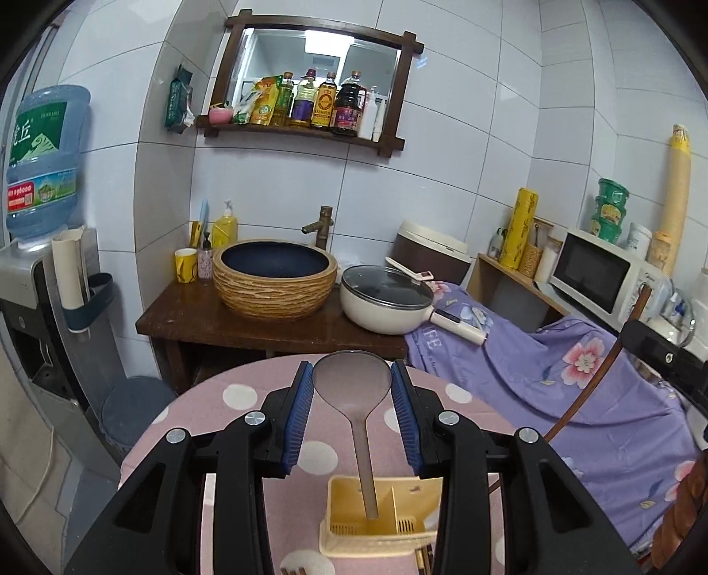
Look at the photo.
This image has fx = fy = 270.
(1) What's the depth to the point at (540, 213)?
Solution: 1006 millimetres
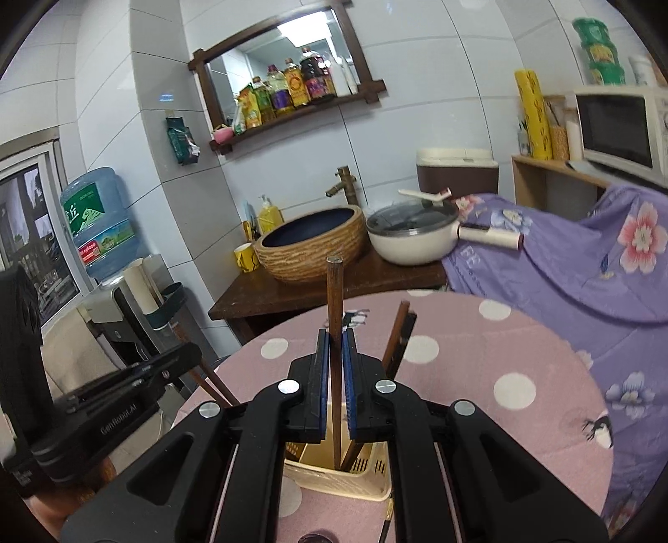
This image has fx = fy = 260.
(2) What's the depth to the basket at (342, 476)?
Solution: 156 millimetres
